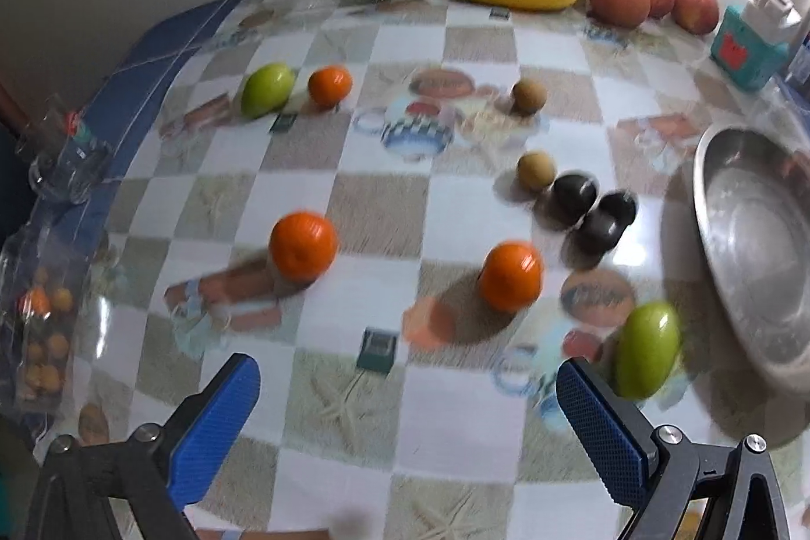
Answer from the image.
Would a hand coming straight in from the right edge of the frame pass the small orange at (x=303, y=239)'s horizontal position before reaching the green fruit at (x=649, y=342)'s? No
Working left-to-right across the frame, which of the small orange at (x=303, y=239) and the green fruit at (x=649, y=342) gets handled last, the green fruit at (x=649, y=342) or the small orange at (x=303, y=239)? The green fruit
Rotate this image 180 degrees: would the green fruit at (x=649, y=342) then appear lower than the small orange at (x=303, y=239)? No
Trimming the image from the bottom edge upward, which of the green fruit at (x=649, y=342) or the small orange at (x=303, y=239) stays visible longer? The small orange
